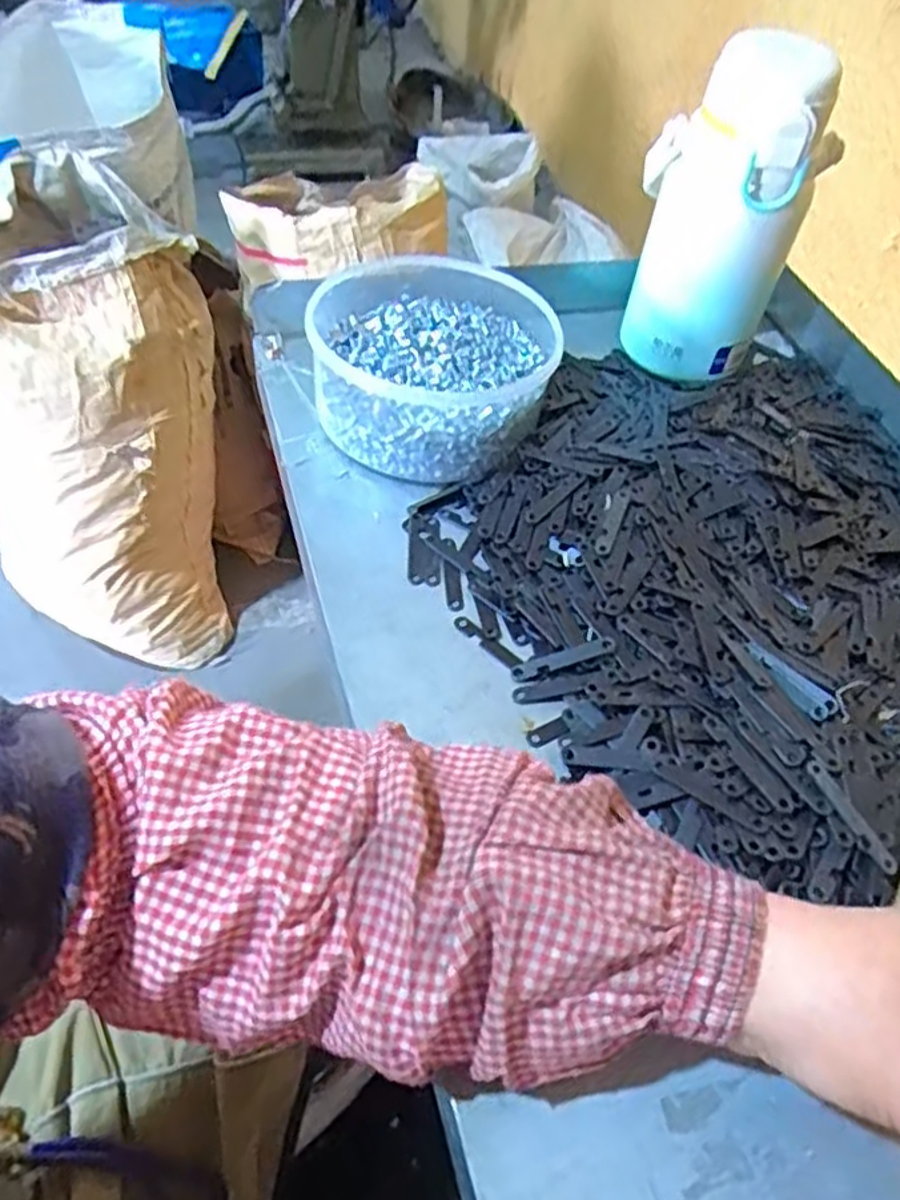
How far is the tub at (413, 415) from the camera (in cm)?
52.2
